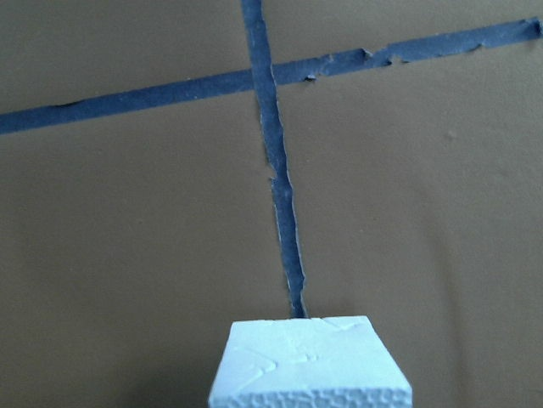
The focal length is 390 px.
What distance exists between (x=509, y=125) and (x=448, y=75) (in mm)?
36

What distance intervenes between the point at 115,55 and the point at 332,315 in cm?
16.1

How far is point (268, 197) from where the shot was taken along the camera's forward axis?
18.5cm

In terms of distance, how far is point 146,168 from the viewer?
0.617 feet

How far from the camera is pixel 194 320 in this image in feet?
0.619

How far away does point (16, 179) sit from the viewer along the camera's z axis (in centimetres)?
19.2

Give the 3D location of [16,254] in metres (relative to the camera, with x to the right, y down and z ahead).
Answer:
(-0.127, 0.026, 0.194)

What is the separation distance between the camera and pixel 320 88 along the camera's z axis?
0.597 ft

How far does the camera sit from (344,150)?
182 millimetres

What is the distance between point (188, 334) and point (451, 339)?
124mm

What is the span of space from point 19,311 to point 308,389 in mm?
160

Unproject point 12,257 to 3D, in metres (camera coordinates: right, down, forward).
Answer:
(-0.129, 0.027, 0.194)

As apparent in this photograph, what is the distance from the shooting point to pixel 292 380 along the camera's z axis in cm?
11.6

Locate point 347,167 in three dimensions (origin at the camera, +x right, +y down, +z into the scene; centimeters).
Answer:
(3.5, -1.6, 18.2)

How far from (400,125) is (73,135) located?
0.510 ft

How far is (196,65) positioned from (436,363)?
0.179 meters

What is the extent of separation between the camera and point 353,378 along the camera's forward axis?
0.115 meters

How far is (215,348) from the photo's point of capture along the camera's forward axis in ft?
0.619
